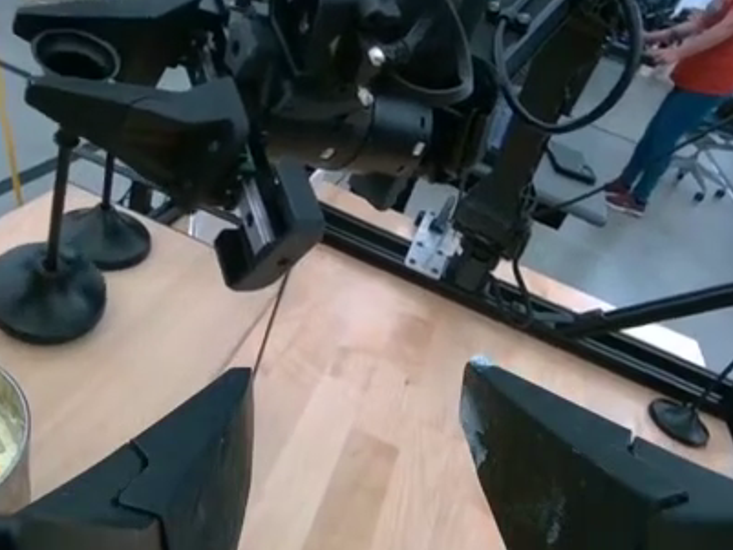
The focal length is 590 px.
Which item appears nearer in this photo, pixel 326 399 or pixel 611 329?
pixel 326 399

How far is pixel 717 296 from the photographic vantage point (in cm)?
71.7

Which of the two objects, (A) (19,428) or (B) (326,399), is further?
(B) (326,399)

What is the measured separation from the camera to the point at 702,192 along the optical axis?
16.451 ft

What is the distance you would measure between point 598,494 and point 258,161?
20.6cm

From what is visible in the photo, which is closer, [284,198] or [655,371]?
[284,198]

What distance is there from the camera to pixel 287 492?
18.62 inches

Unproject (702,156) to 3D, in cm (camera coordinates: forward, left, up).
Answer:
(533.3, -281.1, 100.1)

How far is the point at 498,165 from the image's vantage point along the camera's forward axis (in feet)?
2.278

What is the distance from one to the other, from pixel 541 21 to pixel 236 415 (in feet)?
1.368

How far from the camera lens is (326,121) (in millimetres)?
276

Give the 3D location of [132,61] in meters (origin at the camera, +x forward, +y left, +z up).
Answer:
(0.254, 0.105, 0.096)

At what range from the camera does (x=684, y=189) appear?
16.255ft

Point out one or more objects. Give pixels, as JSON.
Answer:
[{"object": "stem", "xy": [61, 194]}, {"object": "person", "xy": [724, 57]}]

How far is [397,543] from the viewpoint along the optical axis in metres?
0.473

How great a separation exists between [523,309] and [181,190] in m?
0.625

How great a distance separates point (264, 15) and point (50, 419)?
22.2cm

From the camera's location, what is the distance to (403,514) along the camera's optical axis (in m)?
0.498
